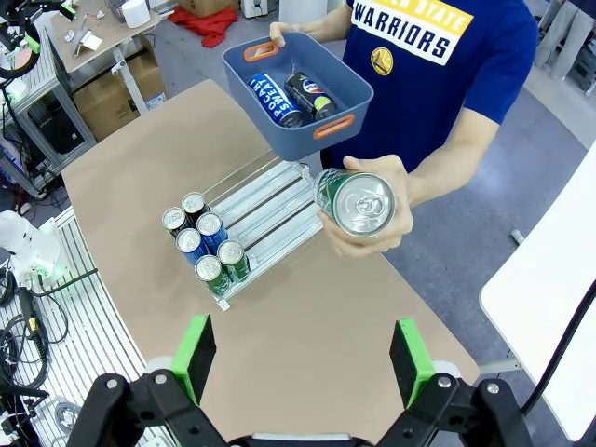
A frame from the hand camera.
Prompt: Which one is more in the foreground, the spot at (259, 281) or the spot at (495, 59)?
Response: spot at (495, 59)

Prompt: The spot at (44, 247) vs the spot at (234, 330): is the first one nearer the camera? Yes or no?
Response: No

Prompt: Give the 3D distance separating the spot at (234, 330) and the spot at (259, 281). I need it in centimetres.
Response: 12.5

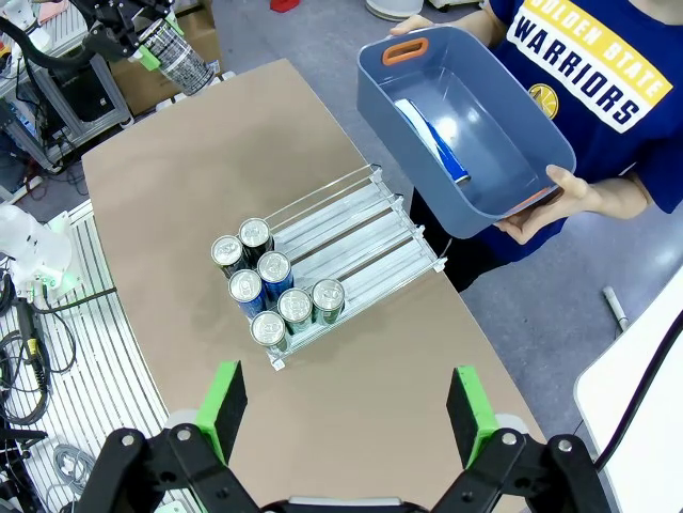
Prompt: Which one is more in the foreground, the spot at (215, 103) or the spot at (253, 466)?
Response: spot at (253, 466)

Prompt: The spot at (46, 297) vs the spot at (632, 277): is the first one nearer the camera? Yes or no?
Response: Yes

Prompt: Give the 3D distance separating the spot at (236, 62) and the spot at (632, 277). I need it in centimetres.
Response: 263.5

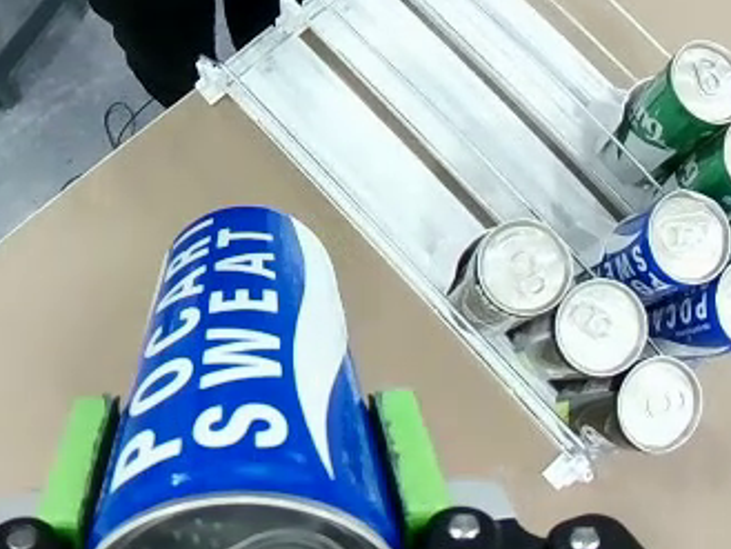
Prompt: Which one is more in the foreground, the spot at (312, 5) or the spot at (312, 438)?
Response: spot at (312, 438)

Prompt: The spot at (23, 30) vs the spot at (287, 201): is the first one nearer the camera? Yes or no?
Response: No

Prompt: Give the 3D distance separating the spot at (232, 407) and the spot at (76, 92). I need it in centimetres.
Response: 149.2

